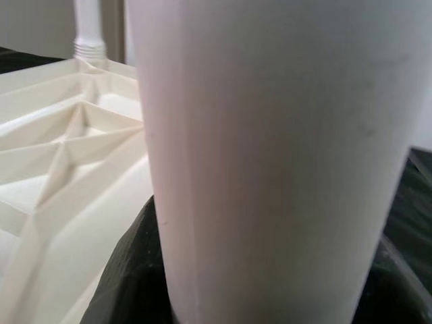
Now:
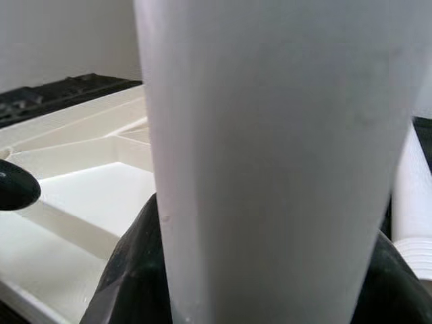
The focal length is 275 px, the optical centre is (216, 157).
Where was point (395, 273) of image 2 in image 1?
on the gripper
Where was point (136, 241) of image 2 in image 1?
on the gripper
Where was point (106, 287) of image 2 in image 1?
on the gripper
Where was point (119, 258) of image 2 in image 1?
on the gripper
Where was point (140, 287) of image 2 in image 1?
on the gripper
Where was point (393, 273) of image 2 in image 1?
on the gripper
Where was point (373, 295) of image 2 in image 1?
on the gripper
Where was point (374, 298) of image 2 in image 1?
on the gripper
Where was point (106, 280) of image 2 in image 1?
on the gripper
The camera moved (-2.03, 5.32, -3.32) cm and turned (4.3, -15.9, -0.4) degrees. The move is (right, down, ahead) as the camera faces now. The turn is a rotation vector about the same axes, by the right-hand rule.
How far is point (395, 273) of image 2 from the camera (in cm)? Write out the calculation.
Same point in image 1: it moves with the camera, so can't triangulate
Depth ~ 6.0 cm
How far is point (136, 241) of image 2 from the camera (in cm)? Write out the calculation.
Same point in image 1: it moves with the camera, so can't triangulate
Depth ~ 6.3 cm
